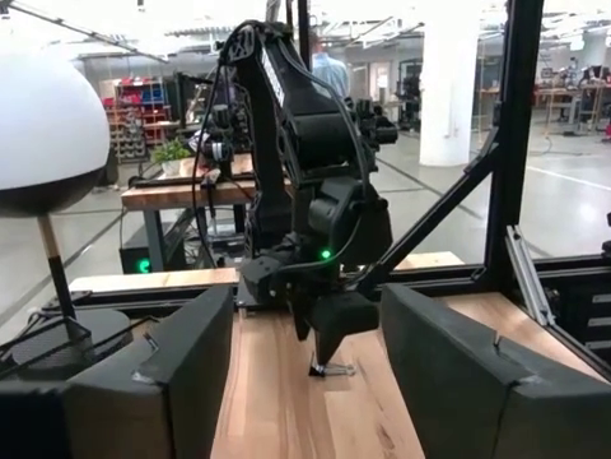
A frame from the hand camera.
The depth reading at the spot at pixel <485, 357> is 2.7 inches.
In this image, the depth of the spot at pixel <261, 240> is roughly 25.5 inches.
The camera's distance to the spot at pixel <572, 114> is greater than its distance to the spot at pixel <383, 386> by 192.0 inches.
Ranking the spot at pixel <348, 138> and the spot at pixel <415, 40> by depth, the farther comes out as the spot at pixel <415, 40>.
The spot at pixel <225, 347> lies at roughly 3.6 inches from the camera.
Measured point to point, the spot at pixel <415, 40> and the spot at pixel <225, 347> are 208.7 inches apart.
